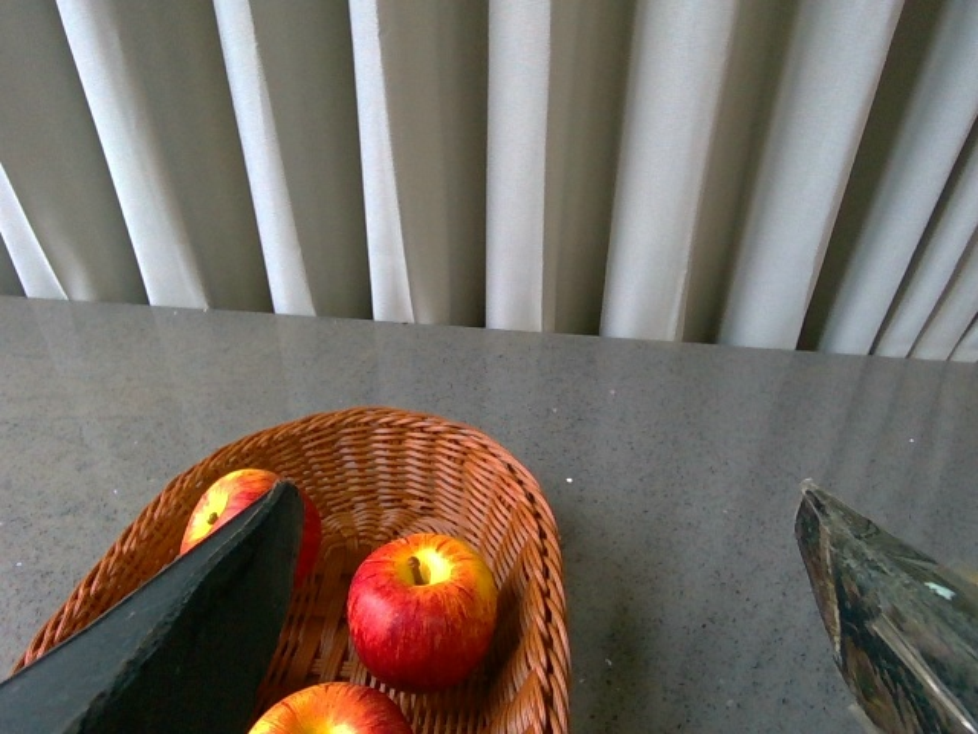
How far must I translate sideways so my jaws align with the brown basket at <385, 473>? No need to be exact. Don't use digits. Left by three inches.
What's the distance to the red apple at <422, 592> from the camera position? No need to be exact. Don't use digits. Eleven inches.
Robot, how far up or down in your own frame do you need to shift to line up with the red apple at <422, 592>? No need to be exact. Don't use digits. Down by six inches.
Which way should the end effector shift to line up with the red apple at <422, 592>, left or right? Left.
